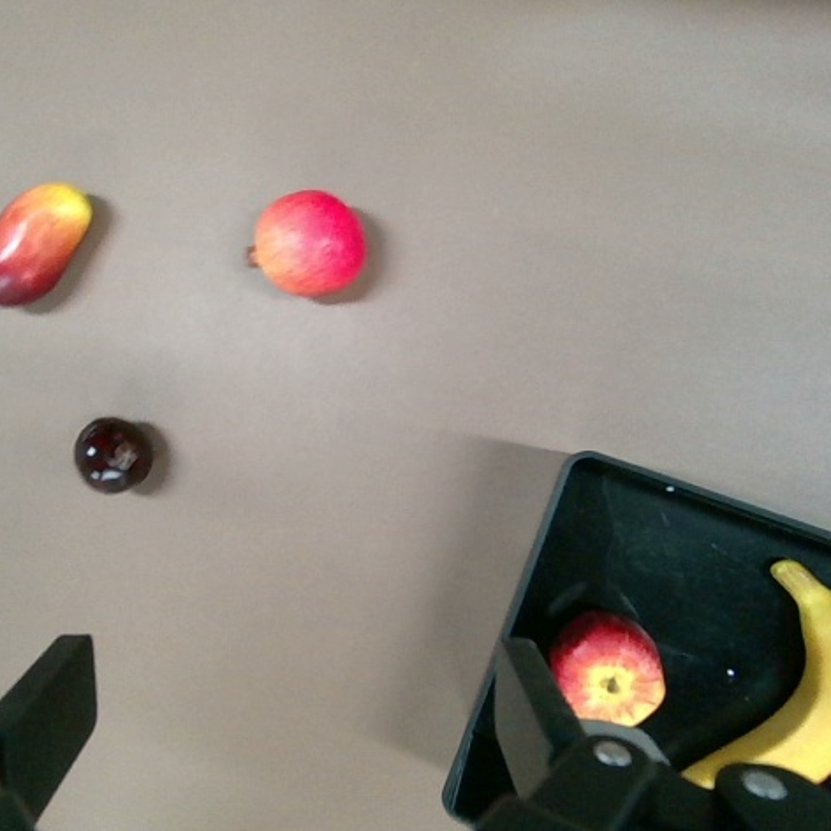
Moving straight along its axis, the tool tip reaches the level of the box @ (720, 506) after 29.6 cm.
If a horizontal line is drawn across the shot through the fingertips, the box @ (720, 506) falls above it.
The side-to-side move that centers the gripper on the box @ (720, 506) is 27.0 cm to the right.
